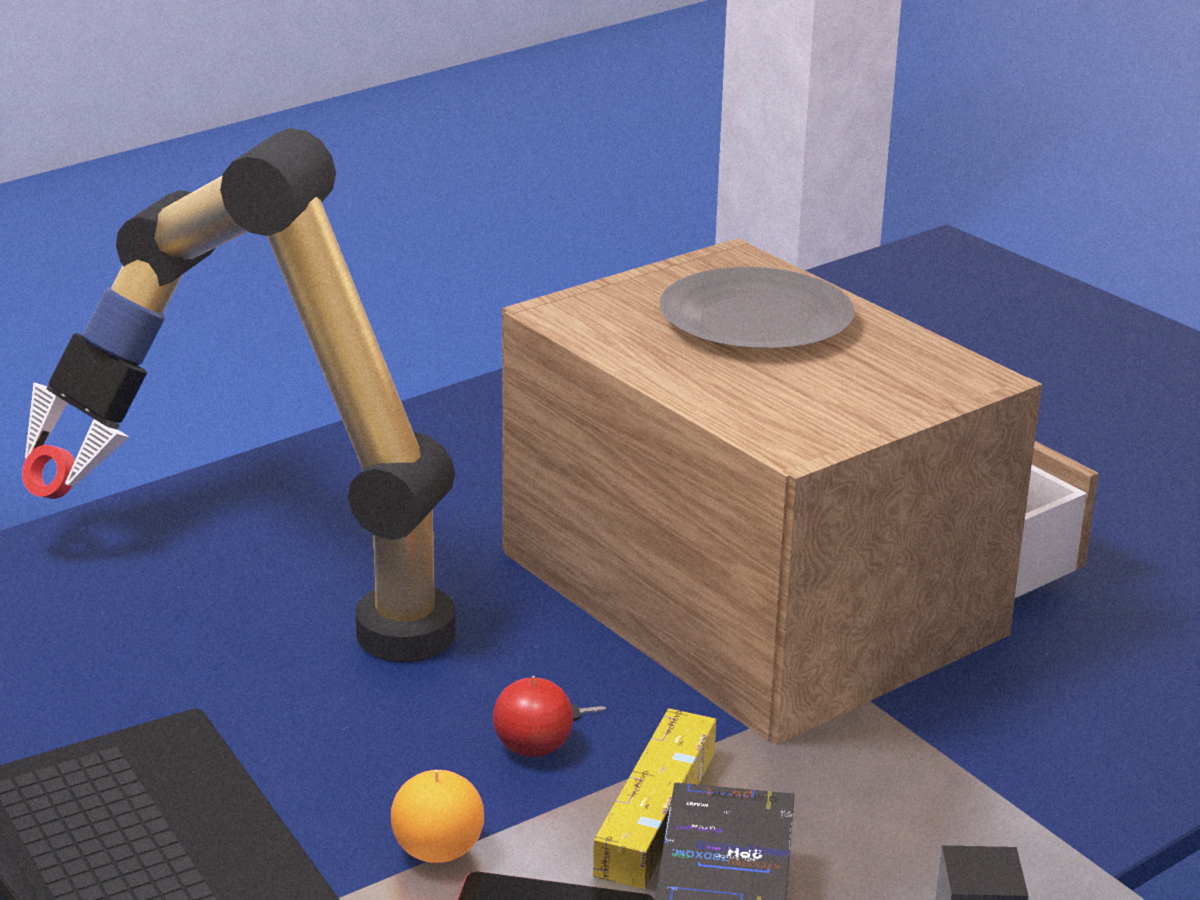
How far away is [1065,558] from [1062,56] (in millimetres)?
3925

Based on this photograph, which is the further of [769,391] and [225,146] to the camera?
[225,146]

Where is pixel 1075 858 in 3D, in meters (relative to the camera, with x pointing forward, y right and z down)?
(1.815, 0.395, 0.340)

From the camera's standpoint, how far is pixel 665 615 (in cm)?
202.6

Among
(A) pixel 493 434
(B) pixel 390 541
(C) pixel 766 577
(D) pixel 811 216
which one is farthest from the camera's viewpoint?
(D) pixel 811 216

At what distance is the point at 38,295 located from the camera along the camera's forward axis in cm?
435.8

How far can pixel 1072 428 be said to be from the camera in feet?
8.203

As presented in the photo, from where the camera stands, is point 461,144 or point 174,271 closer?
point 174,271

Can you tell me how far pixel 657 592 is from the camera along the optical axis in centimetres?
202.6

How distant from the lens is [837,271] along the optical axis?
288.4 cm

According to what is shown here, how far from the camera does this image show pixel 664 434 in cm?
194.6

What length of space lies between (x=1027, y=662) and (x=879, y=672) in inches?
6.51

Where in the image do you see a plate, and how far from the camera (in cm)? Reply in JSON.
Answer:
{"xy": [756, 307], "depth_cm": 211.3}

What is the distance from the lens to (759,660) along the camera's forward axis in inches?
75.86

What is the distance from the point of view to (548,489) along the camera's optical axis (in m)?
2.127

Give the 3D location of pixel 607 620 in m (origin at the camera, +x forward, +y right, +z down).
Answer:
(2.109, 0.007, 0.165)

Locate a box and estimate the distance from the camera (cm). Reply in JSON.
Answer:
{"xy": [650, 797], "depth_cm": 181.3}

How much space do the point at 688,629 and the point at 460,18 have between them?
387.0cm

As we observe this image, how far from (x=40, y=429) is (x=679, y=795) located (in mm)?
793
